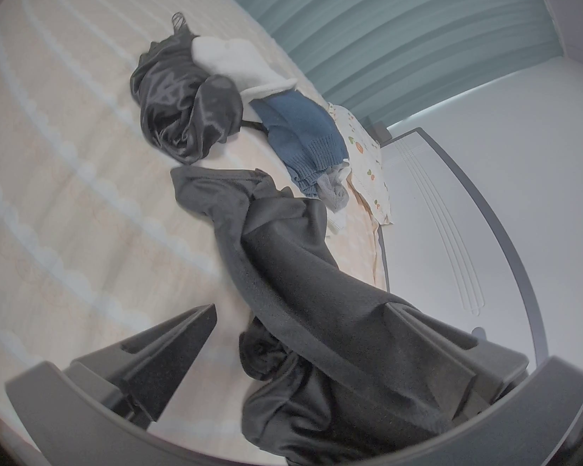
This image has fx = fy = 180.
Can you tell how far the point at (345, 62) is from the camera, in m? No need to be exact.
0.95 m

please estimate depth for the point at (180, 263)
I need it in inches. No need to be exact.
6 in

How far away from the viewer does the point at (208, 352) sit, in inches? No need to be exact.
6 in

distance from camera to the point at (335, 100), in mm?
1215 mm

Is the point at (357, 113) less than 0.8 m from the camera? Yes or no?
no

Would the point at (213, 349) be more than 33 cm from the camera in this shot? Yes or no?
no

